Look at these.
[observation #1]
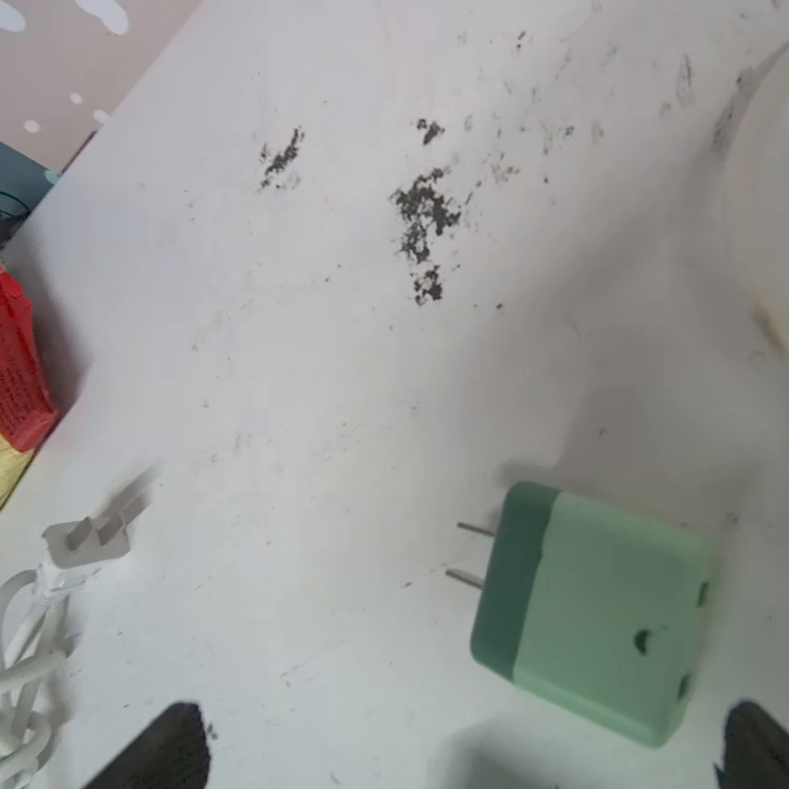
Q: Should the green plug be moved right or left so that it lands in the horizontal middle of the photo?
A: Left
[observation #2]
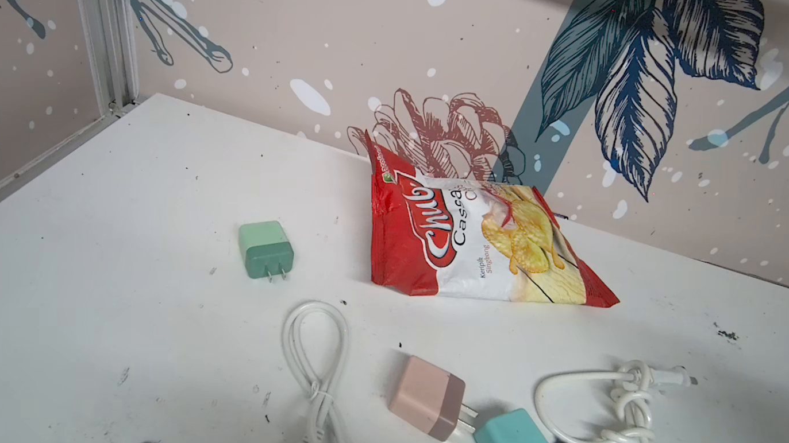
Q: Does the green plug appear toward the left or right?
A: Left
